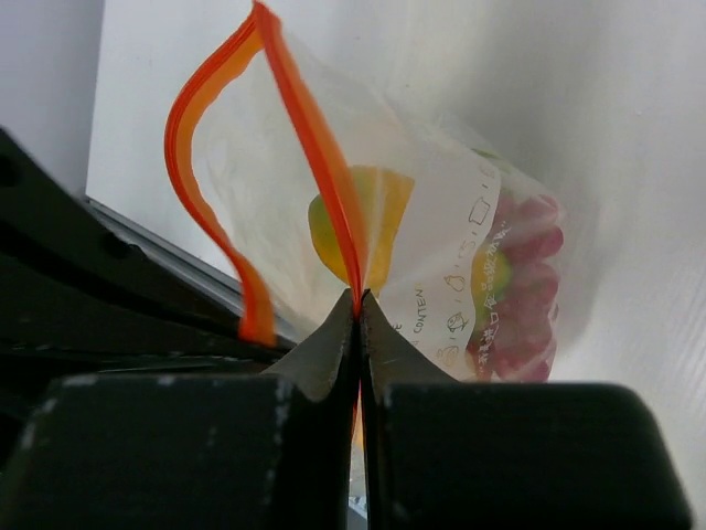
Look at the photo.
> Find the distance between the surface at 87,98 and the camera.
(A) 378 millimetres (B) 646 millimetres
(B) 646 millimetres
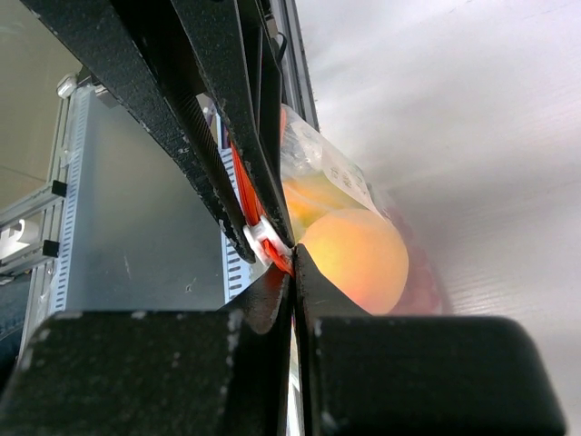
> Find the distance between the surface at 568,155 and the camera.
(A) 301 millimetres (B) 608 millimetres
(A) 301 millimetres
